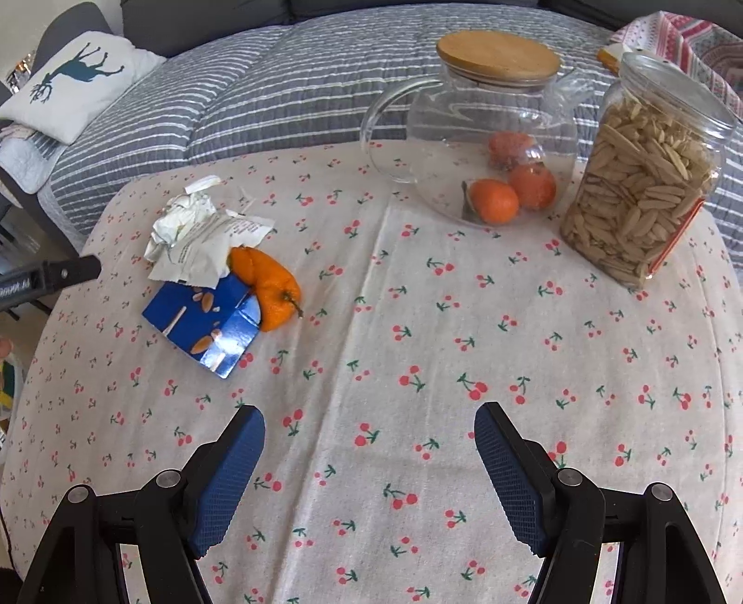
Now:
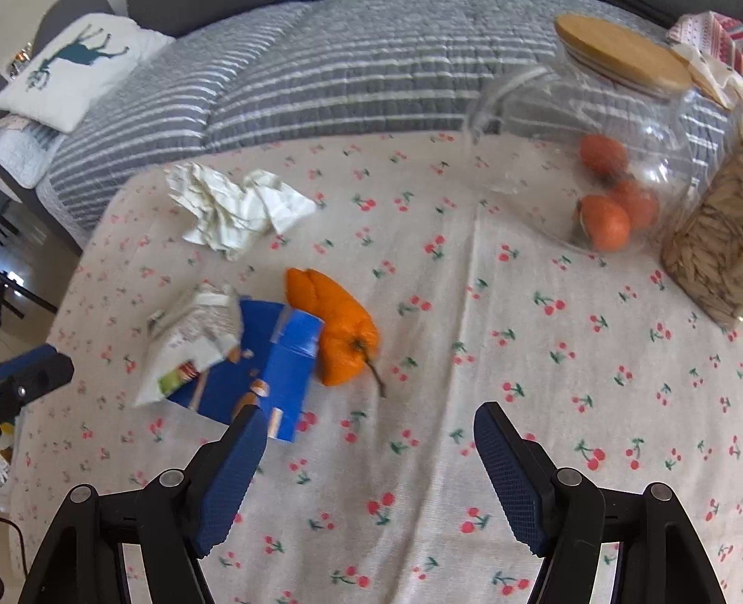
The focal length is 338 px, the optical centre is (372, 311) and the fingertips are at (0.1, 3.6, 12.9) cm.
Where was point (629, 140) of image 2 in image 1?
[503, 127]
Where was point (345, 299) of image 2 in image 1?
[275, 264]
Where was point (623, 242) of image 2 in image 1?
[511, 215]
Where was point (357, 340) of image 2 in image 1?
[284, 292]
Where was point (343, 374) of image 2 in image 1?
[274, 319]
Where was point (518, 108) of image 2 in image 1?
[417, 116]
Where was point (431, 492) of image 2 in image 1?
[330, 408]
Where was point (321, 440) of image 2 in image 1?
[255, 373]
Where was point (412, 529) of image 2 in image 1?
[315, 439]
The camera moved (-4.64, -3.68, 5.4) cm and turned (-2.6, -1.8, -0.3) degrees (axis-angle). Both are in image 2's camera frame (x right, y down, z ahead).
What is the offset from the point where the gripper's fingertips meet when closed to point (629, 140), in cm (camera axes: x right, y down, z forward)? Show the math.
Match in image 1: (503, 127)
Lens distortion: too large to triangulate
Depth by eye: about 11.9 cm
Right of the camera: about 13.2 cm
Down from the camera: about -8.8 cm
From the fingertips = (right, down, depth) - fingertips = (13.2, -8.8, 11.9) - (0.1, 3.6, 12.9) = (13.1, -12.4, -1.0) cm
If I closed now, would that point be between the fingertips? no
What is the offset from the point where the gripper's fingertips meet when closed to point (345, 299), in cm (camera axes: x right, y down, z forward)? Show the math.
Match in image 1: (275, 264)
Lens distortion: small
Without the rotation = (275, 264) rotated by (2.6, 1.8, 0.3) degrees = (286, 248)
Parallax in x = 286 - 345 = -59 px
Pixels from centre = 286 - 372 = -86 px
Depth = (focal length * move right - pixels from centre * move ahead) / parallax = (338 * (-4.64) - (-86) * 5.4) / (-59) = (-1568.32 - (-464.4)) / (-59) = -1103.92 / (-59) = 18.7 cm
Right of the camera = (x - centre x) * depth / focal length = (345 - 372) * 18.7 / 338 = -1.5 cm
Down from the camera = (y - centre y) * depth / focal length = (299 - 311) * 18.7 / 338 = -0.7 cm
From the fingertips = (right, down, depth) - fingertips = (-1.5, -0.7, 18.7) - (0.1, 3.6, 12.9) = (-1.6, -4.3, 5.8) cm
If I closed now, would that point be between the fingertips? no
